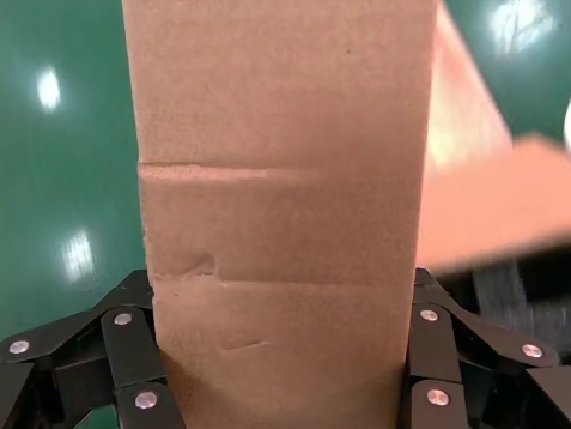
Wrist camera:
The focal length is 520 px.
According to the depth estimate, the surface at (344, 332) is 11 centimeters from the camera.
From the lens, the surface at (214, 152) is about 10 centimeters away.
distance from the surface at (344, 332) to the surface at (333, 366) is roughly 1 centimeter
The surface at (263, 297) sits 11 centimeters from the camera.
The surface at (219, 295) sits 11 centimeters from the camera.
